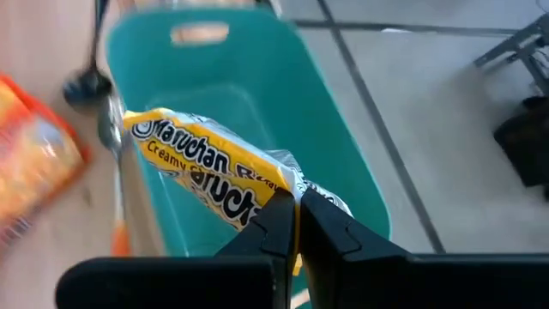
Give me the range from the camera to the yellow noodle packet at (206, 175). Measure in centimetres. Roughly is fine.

12 centimetres.

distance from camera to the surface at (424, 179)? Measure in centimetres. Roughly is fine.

166 centimetres.

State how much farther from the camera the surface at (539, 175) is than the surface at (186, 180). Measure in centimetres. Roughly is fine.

175 centimetres.

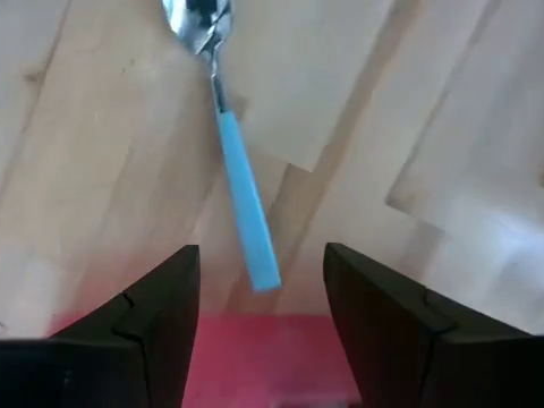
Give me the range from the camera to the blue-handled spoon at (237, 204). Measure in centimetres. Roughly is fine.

18 centimetres.

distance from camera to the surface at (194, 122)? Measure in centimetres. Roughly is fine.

17 centimetres.

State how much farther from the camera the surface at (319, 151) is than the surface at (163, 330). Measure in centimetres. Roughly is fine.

12 centimetres.

